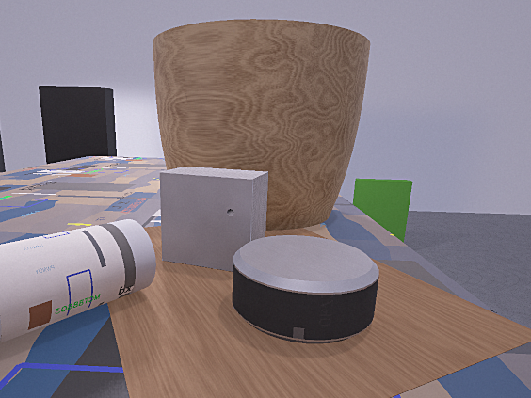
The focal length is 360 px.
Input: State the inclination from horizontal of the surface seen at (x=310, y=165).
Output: Roughly 80°.
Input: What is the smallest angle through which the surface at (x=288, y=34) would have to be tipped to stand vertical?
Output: Roughly 0°.
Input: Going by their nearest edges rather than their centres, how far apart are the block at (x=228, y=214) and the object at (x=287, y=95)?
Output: Roughly 49 millimetres.
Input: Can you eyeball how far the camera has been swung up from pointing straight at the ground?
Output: Roughly 79°.
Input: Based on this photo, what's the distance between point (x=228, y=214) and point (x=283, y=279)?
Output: Roughly 95 millimetres.
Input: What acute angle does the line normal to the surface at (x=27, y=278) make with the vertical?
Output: Roughly 60°.
